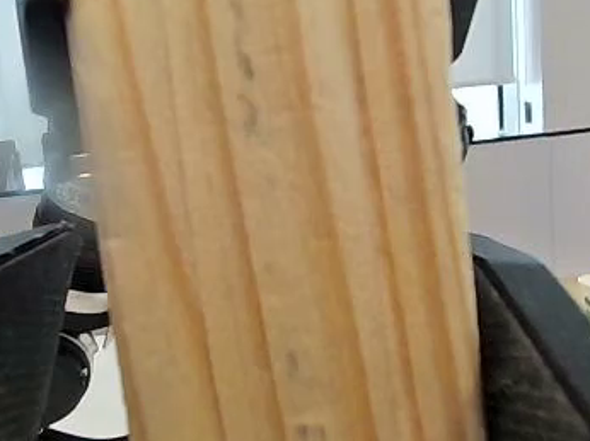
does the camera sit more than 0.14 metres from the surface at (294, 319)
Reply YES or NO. NO.
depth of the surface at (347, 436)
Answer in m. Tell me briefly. About 0.067 metres from the camera.
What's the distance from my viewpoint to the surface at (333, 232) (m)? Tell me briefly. The camera is 0.066 metres from the surface at (333, 232).
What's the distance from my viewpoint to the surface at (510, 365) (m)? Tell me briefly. Close to 0.066 metres.
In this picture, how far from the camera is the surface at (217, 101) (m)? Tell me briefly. 0.065 metres or so.
